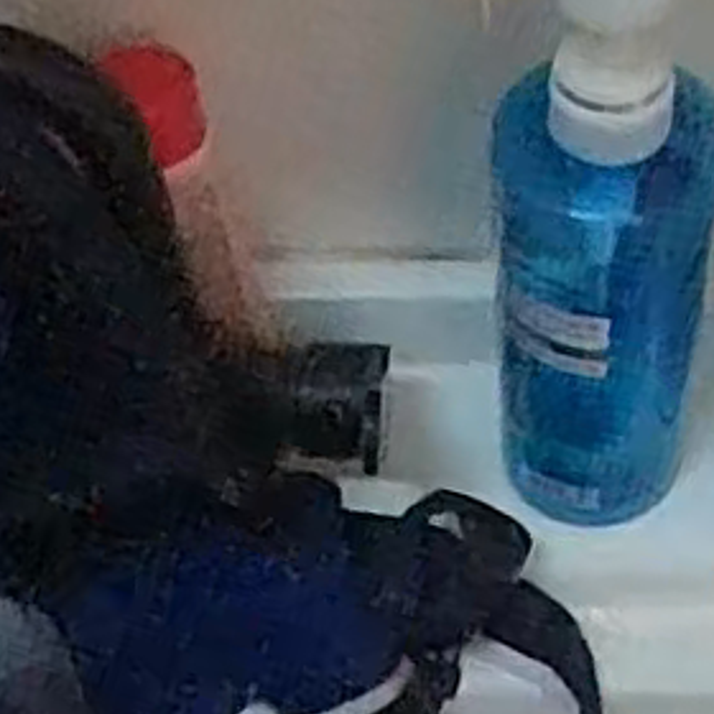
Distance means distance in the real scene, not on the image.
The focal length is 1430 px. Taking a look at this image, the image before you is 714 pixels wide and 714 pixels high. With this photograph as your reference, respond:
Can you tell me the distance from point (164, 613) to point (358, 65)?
21.1 centimetres

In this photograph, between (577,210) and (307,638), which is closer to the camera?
(577,210)

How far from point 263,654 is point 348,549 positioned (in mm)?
48

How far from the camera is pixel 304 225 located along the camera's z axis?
556 millimetres

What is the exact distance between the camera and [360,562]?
50.8 cm

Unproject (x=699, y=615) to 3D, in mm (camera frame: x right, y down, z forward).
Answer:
(135, 101, 547)

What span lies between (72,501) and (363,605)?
0.111 meters

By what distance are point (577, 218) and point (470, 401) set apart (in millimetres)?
155

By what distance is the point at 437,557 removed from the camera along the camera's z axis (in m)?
0.522

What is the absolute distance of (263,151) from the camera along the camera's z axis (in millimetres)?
536

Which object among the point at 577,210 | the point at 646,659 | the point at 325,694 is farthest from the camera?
the point at 646,659

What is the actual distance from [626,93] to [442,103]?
0.524 ft

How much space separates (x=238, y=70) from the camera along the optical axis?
51.7cm

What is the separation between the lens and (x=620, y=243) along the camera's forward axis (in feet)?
1.491

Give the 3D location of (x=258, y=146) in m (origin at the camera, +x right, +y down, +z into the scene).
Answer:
(-0.036, -0.077, 0.536)

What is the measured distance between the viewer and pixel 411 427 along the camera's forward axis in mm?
583

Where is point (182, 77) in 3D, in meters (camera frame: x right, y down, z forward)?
(-0.056, -0.089, 0.472)

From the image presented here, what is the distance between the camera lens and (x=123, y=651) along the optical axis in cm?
47.1

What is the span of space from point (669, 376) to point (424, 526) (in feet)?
0.340

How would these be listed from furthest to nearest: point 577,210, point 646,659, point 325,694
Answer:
1. point 646,659
2. point 325,694
3. point 577,210

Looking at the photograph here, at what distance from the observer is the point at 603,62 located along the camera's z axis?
0.396 meters

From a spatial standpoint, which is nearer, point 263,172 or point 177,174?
point 177,174
